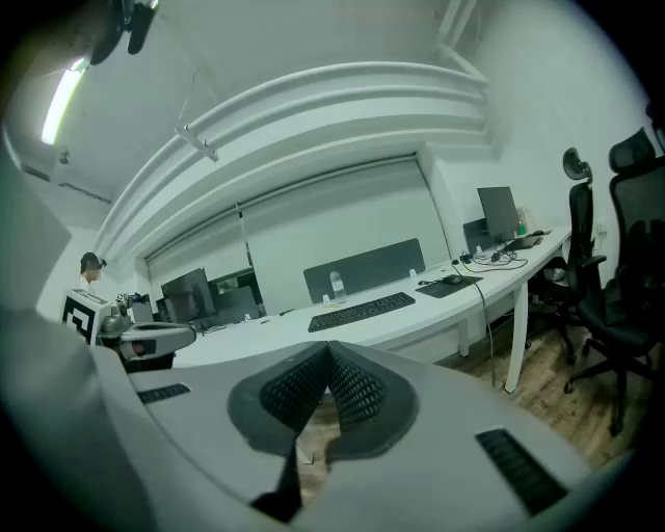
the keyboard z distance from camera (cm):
63.7
